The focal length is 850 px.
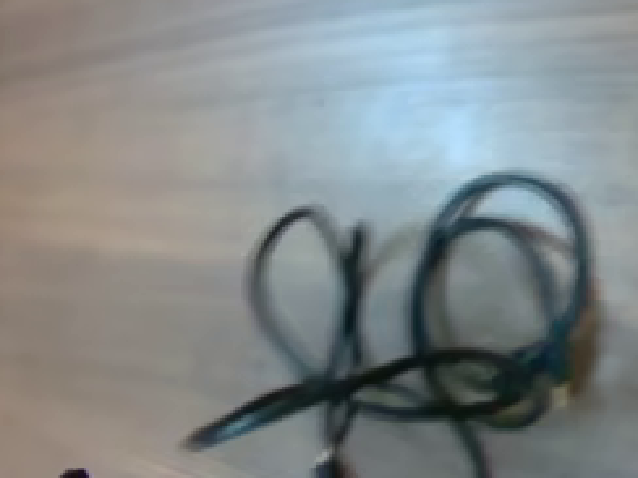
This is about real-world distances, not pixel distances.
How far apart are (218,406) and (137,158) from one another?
0.598ft

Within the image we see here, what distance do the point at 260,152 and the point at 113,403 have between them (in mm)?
219

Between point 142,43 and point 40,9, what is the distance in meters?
0.13

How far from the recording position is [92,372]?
64.4cm

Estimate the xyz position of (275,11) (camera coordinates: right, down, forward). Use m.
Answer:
(-0.024, -0.138, 0.525)

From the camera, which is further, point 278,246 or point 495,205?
point 278,246

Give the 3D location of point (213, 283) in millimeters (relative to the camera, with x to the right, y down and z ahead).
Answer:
(-63, 28, 557)

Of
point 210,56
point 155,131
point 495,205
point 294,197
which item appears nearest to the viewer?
point 495,205

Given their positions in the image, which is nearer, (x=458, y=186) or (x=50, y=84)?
(x=458, y=186)

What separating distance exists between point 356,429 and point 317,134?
0.554ft

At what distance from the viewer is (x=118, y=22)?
633mm

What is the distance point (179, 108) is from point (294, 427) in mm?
224

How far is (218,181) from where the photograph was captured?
55.7 centimetres

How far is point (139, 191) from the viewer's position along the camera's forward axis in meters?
0.61

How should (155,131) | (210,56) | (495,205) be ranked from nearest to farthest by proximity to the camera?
(495,205)
(210,56)
(155,131)

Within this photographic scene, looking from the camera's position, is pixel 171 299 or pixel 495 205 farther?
pixel 171 299

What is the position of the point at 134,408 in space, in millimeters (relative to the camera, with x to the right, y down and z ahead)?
(-121, 115, 611)

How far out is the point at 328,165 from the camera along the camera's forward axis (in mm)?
492

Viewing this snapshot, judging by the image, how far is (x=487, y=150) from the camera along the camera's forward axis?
0.42 m

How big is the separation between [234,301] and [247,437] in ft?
0.27

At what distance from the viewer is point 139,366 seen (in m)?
0.61

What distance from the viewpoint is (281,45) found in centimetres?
52.1

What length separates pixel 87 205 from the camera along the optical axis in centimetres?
65.2
